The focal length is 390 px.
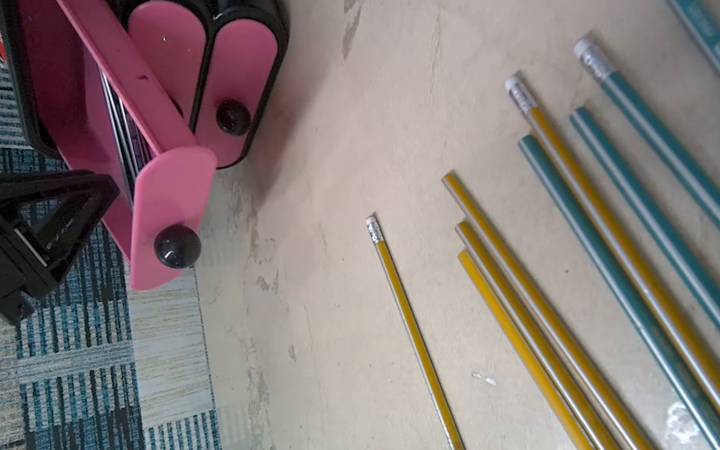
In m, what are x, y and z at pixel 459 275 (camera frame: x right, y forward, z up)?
(0.057, 0.214, -0.027)

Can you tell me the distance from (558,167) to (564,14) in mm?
59

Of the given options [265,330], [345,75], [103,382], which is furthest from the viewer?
[103,382]

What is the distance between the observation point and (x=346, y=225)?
0.314 meters

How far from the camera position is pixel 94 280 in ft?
2.427

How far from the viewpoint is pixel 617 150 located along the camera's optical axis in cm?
14.3

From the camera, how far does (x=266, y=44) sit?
0.372 meters

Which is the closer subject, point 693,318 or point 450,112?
point 693,318

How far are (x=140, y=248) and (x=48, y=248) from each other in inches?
2.16

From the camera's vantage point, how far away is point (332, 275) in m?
0.335

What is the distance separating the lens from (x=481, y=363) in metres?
0.204

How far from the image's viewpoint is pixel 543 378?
0.541 feet

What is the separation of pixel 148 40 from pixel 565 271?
0.336 metres

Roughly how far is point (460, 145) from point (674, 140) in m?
0.102

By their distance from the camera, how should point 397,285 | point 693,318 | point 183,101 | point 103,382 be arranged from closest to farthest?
point 693,318
point 397,285
point 183,101
point 103,382

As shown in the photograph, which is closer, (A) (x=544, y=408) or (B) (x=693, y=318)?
(B) (x=693, y=318)

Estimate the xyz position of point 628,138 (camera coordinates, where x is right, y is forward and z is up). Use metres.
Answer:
(0.102, 0.141, 0.030)

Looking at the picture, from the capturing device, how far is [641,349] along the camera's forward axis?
136mm

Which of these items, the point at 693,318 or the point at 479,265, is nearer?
the point at 693,318

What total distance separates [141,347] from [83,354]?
0.261ft

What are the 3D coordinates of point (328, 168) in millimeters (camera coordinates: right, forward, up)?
(-23, 334, 42)

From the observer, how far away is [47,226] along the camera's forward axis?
300mm

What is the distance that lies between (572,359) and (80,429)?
0.782m
